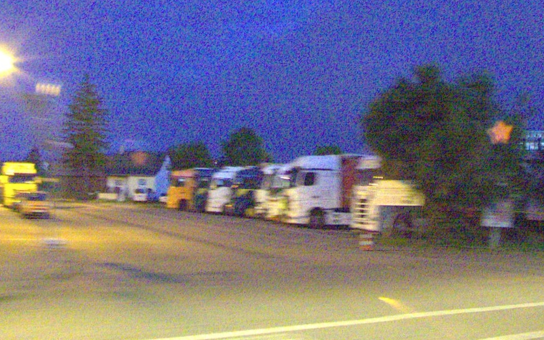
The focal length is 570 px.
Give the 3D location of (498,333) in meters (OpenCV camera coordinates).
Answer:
(2.88, 2.00, 7.07)

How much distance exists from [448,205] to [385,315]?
14.4m

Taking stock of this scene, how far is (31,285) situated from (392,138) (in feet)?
51.6

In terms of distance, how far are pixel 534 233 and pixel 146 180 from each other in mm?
58546

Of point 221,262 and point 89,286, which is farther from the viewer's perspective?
point 221,262

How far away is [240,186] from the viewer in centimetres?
4193

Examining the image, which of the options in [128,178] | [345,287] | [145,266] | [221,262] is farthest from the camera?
[128,178]

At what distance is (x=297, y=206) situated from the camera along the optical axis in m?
30.5

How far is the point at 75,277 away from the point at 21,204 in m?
26.7

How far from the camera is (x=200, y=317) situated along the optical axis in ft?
25.3

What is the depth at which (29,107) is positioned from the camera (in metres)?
14.5

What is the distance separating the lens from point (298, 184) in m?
30.5

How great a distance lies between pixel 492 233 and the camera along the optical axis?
25.8 meters

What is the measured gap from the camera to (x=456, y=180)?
20.0 metres

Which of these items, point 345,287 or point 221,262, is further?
point 221,262

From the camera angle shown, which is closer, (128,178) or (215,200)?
(215,200)

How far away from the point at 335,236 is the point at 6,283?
1615cm

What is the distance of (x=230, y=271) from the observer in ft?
42.1

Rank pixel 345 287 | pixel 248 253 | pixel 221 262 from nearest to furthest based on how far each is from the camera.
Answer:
pixel 345 287 → pixel 221 262 → pixel 248 253

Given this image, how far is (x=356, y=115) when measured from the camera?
21.6 meters

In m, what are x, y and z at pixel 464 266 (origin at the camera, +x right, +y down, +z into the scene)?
(5.39, 2.59, 15.71)

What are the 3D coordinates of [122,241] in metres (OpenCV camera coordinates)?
(-4.95, 2.31, 18.67)

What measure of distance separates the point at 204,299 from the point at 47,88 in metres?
8.64
